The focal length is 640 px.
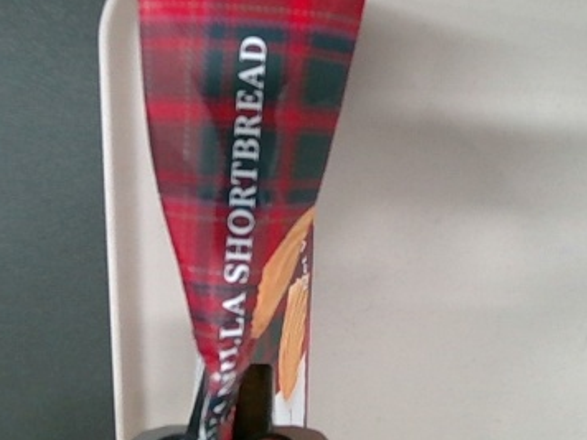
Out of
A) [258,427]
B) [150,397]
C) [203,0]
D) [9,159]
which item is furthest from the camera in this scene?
[150,397]

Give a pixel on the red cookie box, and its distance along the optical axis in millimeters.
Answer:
[251,163], 106 millimeters

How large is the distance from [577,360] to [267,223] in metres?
0.20

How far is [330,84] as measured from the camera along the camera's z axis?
0.350 ft

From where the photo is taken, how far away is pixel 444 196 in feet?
0.79

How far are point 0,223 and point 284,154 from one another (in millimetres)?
160

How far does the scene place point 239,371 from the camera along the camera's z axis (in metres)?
0.12

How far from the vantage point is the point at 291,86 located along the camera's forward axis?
10.4 centimetres

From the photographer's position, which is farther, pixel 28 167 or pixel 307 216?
pixel 28 167

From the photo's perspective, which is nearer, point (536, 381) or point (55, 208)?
point (55, 208)

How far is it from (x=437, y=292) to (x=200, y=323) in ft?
0.50

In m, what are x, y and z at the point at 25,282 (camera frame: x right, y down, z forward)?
(-0.099, 0.023, 0.234)

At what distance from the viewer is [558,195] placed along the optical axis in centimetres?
24.4

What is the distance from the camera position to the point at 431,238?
0.800 feet

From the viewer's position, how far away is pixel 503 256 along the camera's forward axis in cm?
24.8

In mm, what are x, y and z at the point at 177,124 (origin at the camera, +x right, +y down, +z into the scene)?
(-19, -16, 105)

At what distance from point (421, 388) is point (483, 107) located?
0.367 feet

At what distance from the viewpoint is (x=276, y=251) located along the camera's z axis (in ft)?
0.37
